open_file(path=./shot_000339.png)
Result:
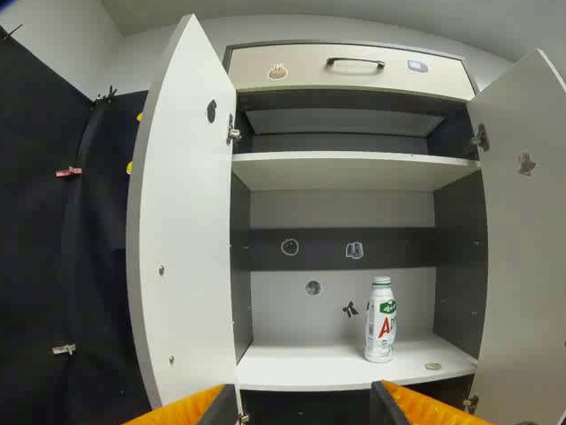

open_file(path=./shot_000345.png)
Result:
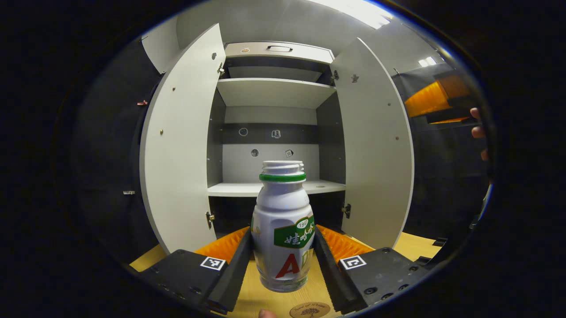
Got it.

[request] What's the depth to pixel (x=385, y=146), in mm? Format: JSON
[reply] {"answer_mm": 279}
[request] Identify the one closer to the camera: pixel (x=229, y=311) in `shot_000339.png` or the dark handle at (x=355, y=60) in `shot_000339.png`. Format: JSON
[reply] {"answer": "pixel (x=229, y=311) in `shot_000339.png`"}
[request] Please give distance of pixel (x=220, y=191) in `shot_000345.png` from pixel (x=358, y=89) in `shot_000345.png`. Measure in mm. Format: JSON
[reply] {"answer_mm": 572}
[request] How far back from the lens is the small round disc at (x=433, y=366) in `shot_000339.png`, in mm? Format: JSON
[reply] {"answer_mm": 428}
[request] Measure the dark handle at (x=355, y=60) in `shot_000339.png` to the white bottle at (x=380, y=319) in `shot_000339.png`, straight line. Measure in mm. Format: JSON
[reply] {"answer_mm": 619}
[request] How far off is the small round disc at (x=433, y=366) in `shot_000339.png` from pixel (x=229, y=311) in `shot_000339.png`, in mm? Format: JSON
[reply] {"answer_mm": 414}
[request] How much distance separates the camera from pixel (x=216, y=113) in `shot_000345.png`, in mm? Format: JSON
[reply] {"answer_mm": 505}
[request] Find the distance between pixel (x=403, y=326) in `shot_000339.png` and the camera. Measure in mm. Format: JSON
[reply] {"answer_mm": 639}
